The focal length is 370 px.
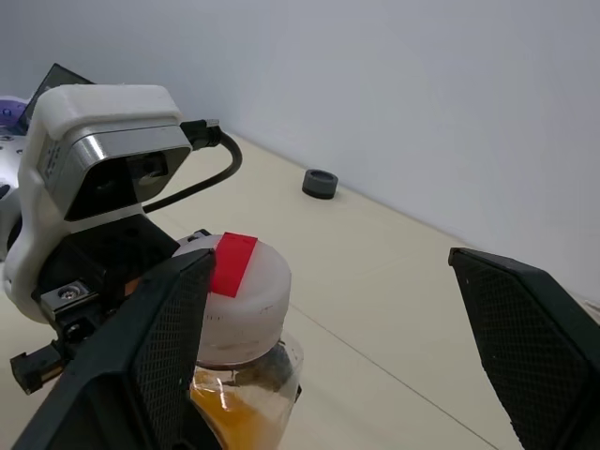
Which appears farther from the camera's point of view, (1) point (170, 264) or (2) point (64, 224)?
(2) point (64, 224)

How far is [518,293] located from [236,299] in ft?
0.256

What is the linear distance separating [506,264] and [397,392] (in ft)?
0.976

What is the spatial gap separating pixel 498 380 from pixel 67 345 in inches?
5.33

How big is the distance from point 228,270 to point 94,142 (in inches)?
2.24

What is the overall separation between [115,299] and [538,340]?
133 mm

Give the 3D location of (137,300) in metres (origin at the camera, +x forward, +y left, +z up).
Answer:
(0.070, 0.030, -0.015)

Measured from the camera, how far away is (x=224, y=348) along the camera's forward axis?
0.402 feet

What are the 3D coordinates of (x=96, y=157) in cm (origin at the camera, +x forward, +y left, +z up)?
(11.0, 5.9, 2.0)

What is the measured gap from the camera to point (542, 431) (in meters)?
0.066

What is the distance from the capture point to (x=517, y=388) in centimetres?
7.3

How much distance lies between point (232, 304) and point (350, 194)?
2.051ft

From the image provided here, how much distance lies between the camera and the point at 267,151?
84.2cm

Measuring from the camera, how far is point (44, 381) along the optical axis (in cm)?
13.5

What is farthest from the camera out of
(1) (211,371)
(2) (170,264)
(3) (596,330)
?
(1) (211,371)

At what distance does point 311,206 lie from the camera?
64.1 centimetres

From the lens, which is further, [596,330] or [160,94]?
[160,94]

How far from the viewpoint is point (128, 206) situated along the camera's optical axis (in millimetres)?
155

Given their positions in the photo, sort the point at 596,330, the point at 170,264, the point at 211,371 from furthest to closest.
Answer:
the point at 211,371, the point at 170,264, the point at 596,330

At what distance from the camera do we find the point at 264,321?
0.122 meters

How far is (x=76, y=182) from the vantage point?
11.5cm

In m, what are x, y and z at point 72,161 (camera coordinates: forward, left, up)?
(0.112, 0.068, 0.019)
